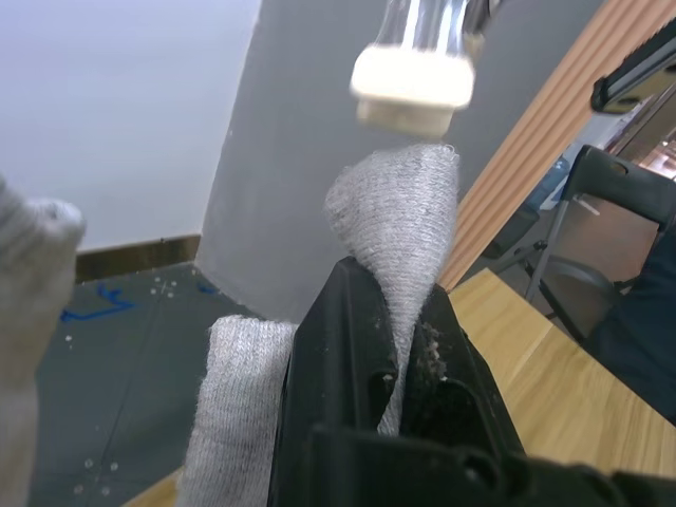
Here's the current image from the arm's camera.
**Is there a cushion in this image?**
nope

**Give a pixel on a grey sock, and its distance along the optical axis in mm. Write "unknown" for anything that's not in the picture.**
396,223, 80 millimetres

